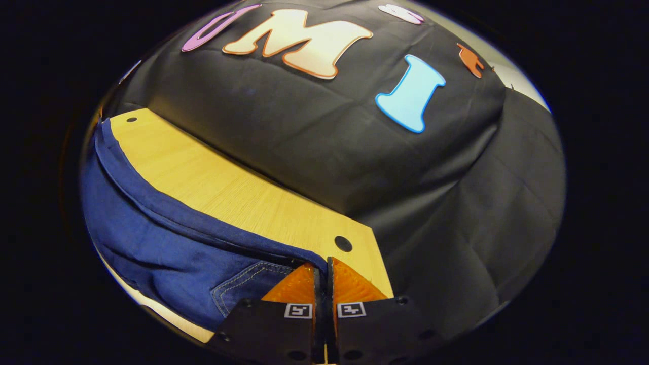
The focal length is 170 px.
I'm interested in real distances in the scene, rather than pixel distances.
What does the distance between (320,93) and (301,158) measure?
0.654 ft

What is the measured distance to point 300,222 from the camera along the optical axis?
1.260 ft

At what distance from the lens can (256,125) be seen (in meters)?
0.359

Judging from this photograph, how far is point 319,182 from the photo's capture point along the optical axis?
46.0 cm

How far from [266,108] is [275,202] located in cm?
27.0

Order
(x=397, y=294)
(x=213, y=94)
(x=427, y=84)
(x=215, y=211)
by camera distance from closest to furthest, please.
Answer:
(x=215, y=211) < (x=213, y=94) < (x=427, y=84) < (x=397, y=294)

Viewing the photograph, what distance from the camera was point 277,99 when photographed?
0.330 meters

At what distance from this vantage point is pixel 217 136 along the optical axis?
362mm

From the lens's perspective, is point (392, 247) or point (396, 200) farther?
point (392, 247)

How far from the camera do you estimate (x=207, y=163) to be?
34.3 cm

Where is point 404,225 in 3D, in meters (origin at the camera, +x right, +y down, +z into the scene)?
(0.329, 0.188, 0.600)

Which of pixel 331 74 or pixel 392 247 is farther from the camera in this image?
pixel 392 247

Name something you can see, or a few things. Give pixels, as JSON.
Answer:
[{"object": "stitched pocket", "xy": [244, 289]}, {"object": "jeans", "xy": [152, 238]}]

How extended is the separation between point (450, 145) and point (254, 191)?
66.1cm

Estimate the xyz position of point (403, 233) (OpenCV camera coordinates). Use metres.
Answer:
(0.339, 0.234, 0.619)

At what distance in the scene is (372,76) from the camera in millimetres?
324

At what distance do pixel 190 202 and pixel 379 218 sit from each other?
58.7 cm

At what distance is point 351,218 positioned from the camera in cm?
56.6
